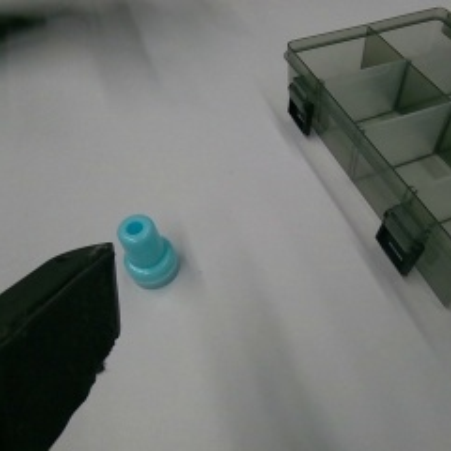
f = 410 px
<question>need width of the plug</question>
<answer>approximately 1 inch</answer>
